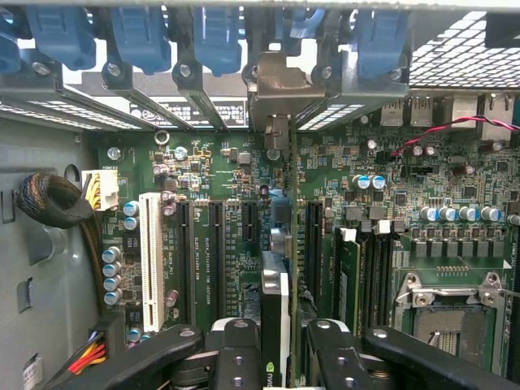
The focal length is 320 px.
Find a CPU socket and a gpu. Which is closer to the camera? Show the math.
CPU socket: pixel (455, 318), depth ≈ 21.5 cm
Gpu: pixel (275, 305), depth ≈ 13.1 cm
Comparison: 13.1 < 21.5
Closer: gpu
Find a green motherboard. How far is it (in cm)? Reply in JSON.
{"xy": [236, 162], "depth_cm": 20.4}
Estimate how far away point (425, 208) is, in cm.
20.8
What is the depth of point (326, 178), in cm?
20.5
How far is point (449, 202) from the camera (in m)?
0.209
